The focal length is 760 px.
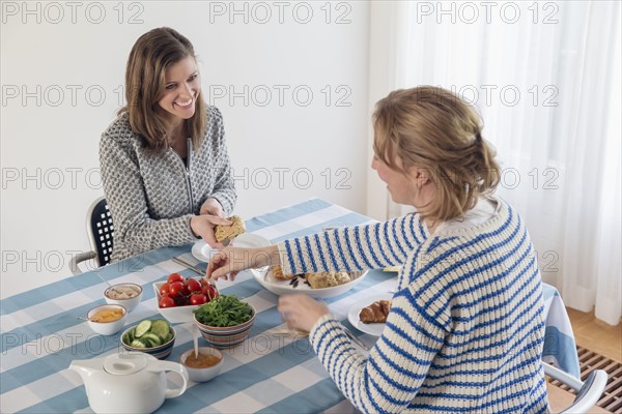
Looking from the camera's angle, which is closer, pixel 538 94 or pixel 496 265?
pixel 496 265

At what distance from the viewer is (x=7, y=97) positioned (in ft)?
9.04

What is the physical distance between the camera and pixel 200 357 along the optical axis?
159 cm

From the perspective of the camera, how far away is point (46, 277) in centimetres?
306

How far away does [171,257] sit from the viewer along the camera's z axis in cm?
214

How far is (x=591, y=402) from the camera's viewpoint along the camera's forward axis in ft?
4.69

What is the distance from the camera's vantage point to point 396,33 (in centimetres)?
359

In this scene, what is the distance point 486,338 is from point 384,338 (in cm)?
18

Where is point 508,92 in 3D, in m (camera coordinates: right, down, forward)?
(0.84, -0.49, 3.23)

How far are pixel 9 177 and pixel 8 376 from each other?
56.5 inches

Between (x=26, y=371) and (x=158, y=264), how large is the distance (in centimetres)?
56

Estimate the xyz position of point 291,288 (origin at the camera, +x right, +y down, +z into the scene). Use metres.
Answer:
(-0.05, 0.20, 1.87)

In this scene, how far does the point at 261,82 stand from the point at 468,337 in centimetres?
227

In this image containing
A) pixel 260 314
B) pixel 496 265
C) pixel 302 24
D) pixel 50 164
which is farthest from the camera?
pixel 302 24

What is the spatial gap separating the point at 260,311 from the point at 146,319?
10.8 inches

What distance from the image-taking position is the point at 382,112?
1.40 meters

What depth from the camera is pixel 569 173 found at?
10.1 ft

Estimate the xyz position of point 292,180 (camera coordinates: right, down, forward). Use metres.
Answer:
(-0.09, -0.13, 3.69)

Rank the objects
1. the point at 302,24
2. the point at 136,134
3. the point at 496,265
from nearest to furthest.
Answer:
the point at 496,265 < the point at 136,134 < the point at 302,24

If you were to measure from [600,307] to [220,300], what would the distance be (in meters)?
1.98

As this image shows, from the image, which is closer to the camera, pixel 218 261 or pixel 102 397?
pixel 102 397

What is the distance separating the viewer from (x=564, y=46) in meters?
3.02

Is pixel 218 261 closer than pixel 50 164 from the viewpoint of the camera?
Yes
